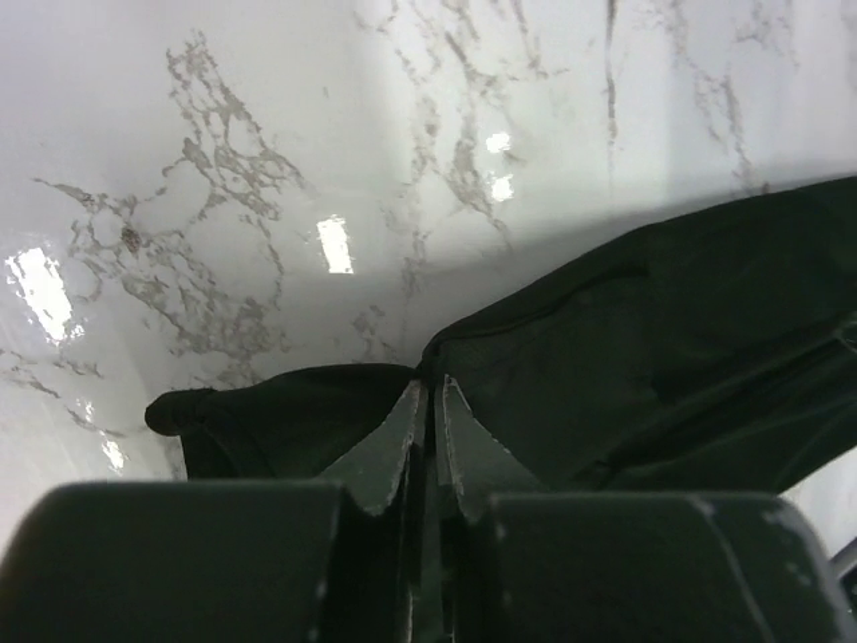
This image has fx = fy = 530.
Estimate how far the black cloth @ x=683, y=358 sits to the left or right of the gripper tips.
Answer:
131mm right
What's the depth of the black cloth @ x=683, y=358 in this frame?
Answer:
274mm
